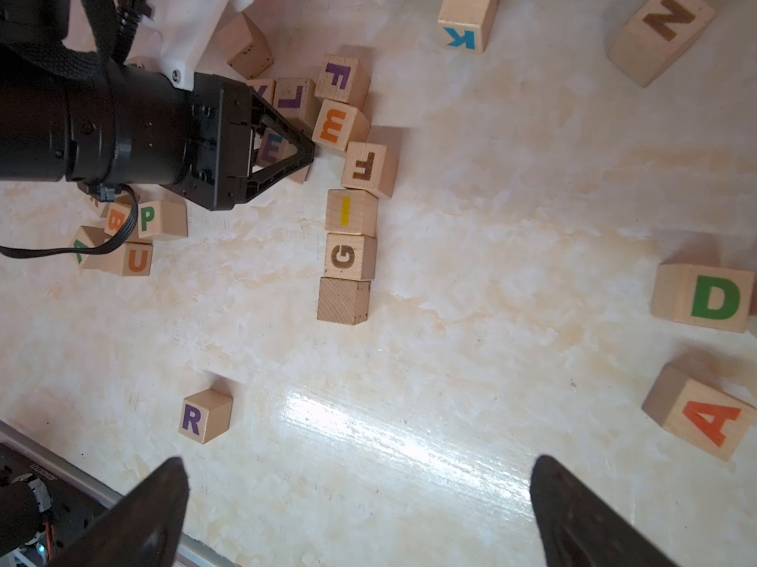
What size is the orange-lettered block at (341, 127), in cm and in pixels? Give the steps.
Physical size ≈ 3.8 cm
Opposite edges: (317, 120), (366, 135)
Apparent size = √((366 − 317)² + (135 − 120)²) = 51 px
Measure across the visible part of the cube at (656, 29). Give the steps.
Physical size ≈ 3.2 cm
Opposite edges: (637, 11), (682, 54)
Apparent size = √((682 − 637)² + (54 − 11)²) = 62 px
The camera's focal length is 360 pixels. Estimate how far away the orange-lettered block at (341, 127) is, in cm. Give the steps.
Distance from the camera = focal length × physical size ÷ apparent size = 360 × 3.8 ÷ 51 = 26.8 cm
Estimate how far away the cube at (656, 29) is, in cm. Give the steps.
Distance from the camera = focal length × physical size ÷ apparent size = 360 × 3.2 ÷ 62 = 18.6 cm
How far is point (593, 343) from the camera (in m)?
0.22
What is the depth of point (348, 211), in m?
0.25
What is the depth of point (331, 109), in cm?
25.6
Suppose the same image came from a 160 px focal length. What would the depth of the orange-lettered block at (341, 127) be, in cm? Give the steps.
Distance from the camera = focal length × physical size ÷ apparent size = 160 × 3.8 ÷ 51 = 11.9 cm
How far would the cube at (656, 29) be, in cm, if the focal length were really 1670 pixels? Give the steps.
Distance from the camera = focal length × physical size ÷ apparent size = 1670 × 3.2 ÷ 62 = 86.2 cm
